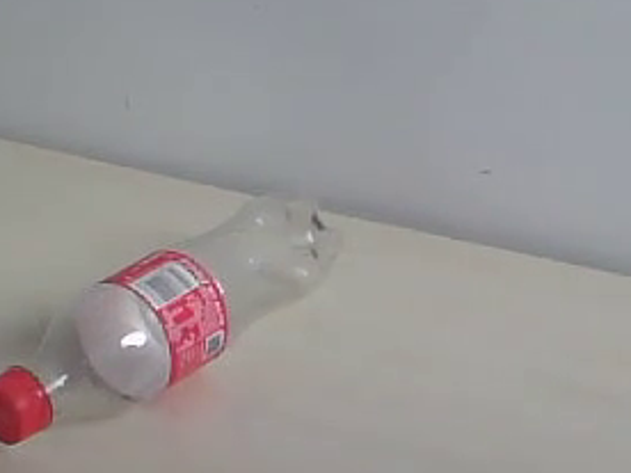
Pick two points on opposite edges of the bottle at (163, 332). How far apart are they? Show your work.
Real size: about 6.0 cm
Endpoints: (123, 268), (189, 373)
Size in the image = sqrt((189 - 123)^2 + (373 - 268)^2) = 124 px
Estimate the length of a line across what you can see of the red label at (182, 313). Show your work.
Real size: about 5.9 cm
Endpoints: (149, 256), (209, 359)
Size in the image = sqrt((209 - 149)^2 + (359 - 256)^2) = 119 px
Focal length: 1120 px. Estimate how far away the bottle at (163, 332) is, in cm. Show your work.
Distance from the camera = focal length * real size / size in the image = 1120 * 6.0 / 124 = 54.2 cm
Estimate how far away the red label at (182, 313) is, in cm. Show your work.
Distance from the camera = focal length * real size / size in the image = 1120 * 5.9 / 119 = 55.5 cm
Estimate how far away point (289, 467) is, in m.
0.522
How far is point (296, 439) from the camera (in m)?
0.541
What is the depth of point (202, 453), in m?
0.528
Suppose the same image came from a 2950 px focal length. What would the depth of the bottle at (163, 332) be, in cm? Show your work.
Distance from the camera = focal length * real size / size in the image = 2950 * 6.0 / 124 = 142.7 cm
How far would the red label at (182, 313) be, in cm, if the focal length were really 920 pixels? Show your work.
Distance from the camera = focal length * real size / size in the image = 920 * 5.9 / 119 = 45.6 cm
